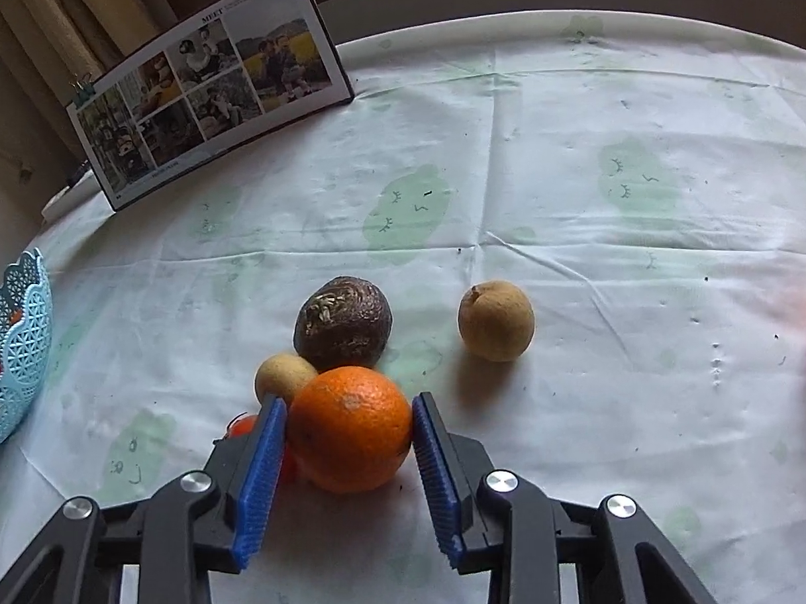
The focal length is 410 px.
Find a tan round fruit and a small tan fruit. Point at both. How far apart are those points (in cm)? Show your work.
Tan round fruit: pixel (495, 320), depth ≈ 12.5 cm
Small tan fruit: pixel (283, 377), depth ≈ 14.1 cm
Difference in the image plane ≈ 7.3 cm
Depth difference = 14.1 − 12.5 = 1.6 cm
Distance = √(difference in the image plane² + depth difference²) = √(7.3² + 1.6²) = 7.5 cm
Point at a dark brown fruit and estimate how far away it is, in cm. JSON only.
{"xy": [343, 322], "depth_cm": 14.7}
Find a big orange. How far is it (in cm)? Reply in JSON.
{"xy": [350, 440], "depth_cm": 10.3}
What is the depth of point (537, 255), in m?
0.157
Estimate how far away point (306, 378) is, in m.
0.141
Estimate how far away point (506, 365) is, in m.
0.134
